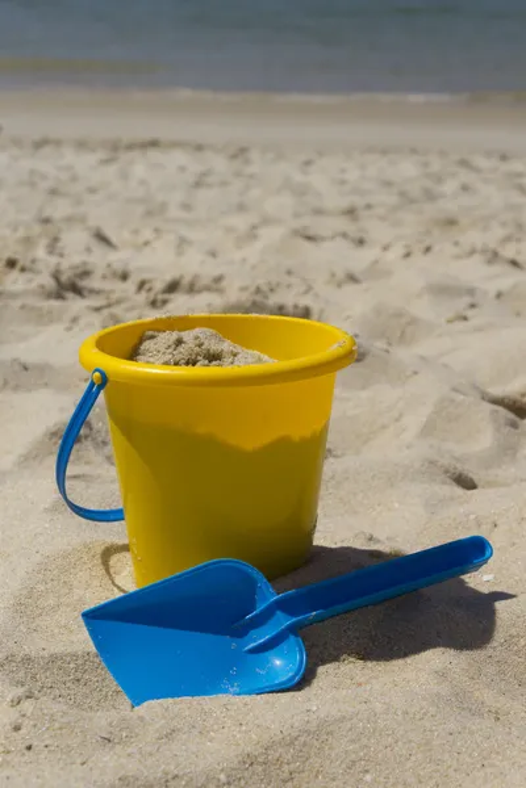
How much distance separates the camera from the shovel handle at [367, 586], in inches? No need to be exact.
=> 32
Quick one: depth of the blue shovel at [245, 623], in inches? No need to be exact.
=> 32
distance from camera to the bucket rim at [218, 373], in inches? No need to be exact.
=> 31
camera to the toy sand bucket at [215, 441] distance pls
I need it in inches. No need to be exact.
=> 32
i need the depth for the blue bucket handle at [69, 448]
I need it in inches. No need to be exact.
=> 33
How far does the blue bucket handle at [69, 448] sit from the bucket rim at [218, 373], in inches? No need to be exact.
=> 5
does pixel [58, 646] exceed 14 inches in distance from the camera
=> Yes.
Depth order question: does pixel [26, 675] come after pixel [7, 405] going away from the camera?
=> No.
